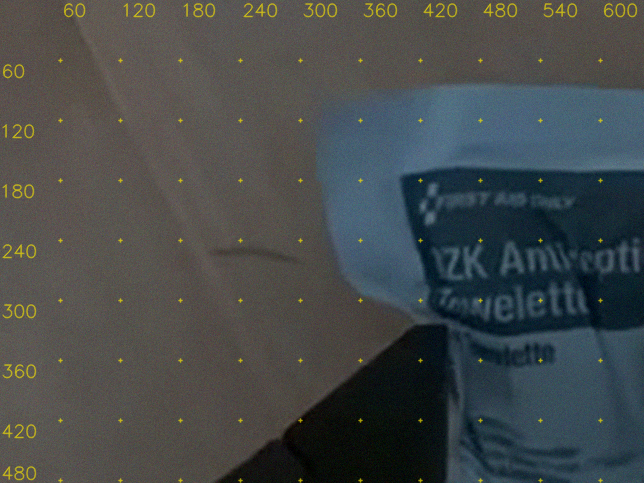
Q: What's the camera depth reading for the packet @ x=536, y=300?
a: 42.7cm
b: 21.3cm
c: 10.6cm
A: c
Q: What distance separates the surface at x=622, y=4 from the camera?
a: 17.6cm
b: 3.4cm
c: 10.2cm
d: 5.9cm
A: c
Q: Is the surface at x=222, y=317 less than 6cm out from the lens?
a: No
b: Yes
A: a
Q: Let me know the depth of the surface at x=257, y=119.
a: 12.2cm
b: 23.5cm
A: a
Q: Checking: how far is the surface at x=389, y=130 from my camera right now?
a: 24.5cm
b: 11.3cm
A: b
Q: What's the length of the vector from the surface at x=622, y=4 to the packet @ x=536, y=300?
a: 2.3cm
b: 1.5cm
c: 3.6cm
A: c
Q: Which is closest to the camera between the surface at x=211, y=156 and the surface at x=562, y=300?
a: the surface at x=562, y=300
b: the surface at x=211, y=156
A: a
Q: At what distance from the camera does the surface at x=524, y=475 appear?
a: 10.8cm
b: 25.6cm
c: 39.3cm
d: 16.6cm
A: a
